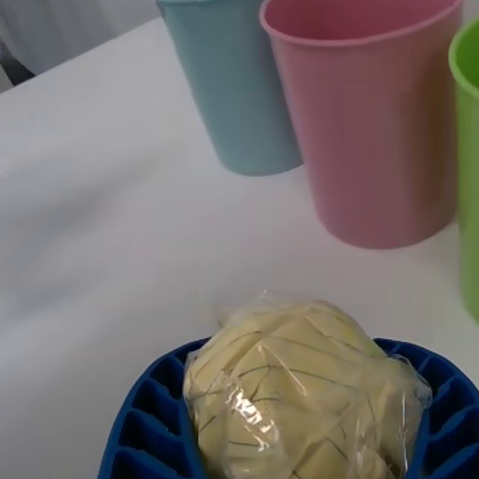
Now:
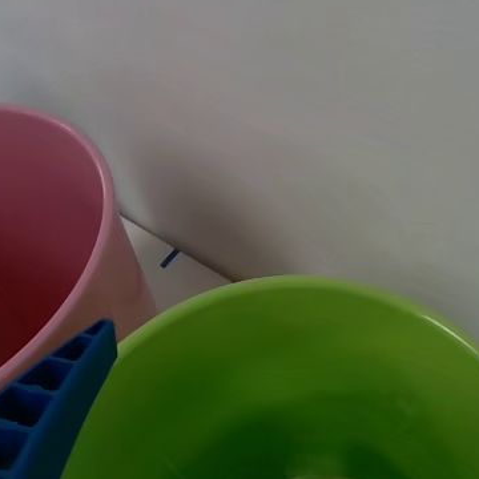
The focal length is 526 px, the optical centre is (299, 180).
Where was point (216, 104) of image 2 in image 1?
out of view
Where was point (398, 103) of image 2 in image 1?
out of view
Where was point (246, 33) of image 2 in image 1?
out of view
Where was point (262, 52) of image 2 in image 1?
out of view
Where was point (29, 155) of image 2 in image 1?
out of view
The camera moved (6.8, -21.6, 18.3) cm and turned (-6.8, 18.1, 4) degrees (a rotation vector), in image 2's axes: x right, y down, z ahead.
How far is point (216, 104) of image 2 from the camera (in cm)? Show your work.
Same point in image 1: out of view, so can't triangulate
Depth ≈ 32.4 cm
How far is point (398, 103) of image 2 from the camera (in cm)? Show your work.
Same point in image 1: out of view, so can't triangulate
Depth ≈ 25.1 cm
